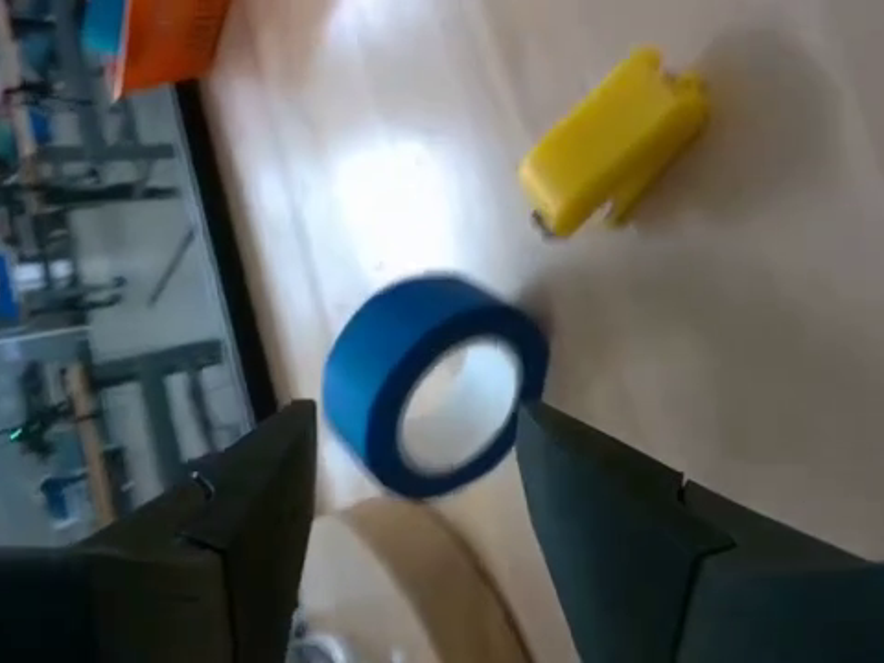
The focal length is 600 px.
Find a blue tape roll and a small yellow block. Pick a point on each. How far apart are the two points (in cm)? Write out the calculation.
Blue tape roll: at (431, 314), depth ~ 14.8 cm
Small yellow block: at (595, 162), depth ~ 12.4 cm
Difference in the image plane ~ 4.4 cm
Depth difference = 14.8 - 12.4 = 2.4 cm
Straight-line distance = sqrt(difference in the image plane**2 + depth difference**2) = sqrt(4.4**2 + 2.4**2) = 5.0 cm
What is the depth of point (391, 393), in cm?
14.5
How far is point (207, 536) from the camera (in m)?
0.061
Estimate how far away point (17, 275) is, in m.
3.302
